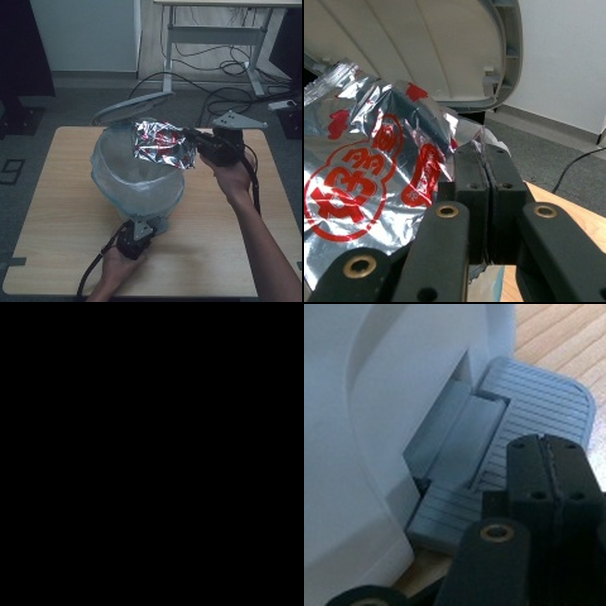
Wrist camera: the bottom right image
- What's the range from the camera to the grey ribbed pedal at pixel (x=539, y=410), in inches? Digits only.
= 5.0
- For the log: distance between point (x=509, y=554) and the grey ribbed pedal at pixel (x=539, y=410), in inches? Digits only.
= 2.7
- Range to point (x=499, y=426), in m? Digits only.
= 0.125
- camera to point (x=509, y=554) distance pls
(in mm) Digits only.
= 68
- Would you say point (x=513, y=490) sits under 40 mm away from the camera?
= no
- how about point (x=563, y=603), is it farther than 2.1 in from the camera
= yes
